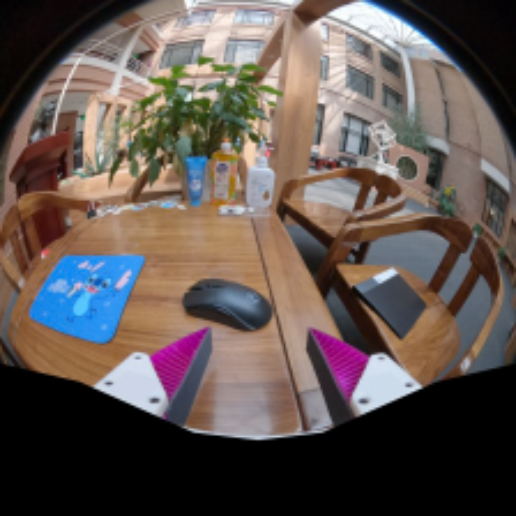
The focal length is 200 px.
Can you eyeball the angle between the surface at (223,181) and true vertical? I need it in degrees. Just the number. 1
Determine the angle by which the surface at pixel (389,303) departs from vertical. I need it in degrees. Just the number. 85
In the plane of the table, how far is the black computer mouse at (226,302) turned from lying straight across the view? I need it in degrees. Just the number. 13
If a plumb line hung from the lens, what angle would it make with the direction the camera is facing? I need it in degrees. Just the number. 56
